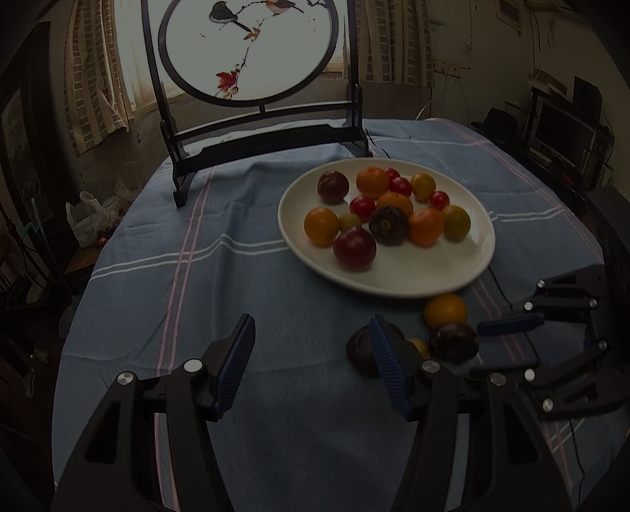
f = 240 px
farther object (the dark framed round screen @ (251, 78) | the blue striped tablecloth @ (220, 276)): dark framed round screen
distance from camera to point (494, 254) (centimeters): 23.6
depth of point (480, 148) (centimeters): 46.8
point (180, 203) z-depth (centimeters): 35.7
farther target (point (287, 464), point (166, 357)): point (166, 357)
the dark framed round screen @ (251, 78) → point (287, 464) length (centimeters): 48.4
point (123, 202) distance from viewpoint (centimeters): 88.8
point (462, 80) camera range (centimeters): 85.1
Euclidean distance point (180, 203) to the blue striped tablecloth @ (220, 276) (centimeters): 21.7
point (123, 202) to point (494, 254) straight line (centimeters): 133.6
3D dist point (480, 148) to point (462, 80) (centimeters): 86.9
